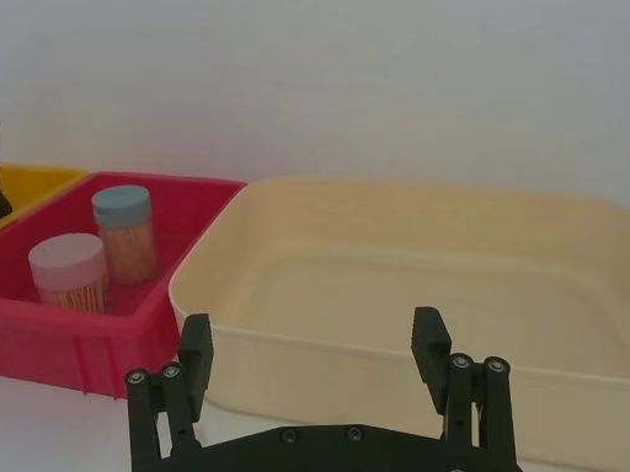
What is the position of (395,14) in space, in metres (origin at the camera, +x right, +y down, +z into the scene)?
(0.075, -0.208, 0.448)

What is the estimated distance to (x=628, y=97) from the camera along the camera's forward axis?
45.2cm

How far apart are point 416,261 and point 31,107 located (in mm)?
476

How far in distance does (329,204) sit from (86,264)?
0.793 ft

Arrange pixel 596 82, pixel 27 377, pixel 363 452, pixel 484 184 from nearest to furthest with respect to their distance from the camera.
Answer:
1. pixel 363 452
2. pixel 27 377
3. pixel 596 82
4. pixel 484 184

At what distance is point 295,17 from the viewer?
1.516 ft

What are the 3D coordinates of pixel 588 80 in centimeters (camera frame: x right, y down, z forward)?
(25.1, -14.3, 45.0)

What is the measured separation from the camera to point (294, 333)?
0.391m

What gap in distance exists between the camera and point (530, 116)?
0.472 metres

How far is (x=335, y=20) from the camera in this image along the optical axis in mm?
458

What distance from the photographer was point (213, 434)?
0.302 m

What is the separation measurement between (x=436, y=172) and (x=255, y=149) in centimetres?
19.5

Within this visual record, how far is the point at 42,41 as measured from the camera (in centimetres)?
51.2

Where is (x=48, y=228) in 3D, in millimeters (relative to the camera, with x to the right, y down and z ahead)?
(-246, -7, 435)

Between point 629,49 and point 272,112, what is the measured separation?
0.333 meters

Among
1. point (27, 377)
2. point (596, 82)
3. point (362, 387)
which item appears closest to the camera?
point (362, 387)

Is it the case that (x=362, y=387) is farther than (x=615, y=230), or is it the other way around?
(x=615, y=230)

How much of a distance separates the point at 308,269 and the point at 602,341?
25.0 cm

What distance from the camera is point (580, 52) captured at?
440 millimetres

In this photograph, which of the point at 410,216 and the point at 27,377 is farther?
the point at 410,216

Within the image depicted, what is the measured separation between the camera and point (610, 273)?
0.447m

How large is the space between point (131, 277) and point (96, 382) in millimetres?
134
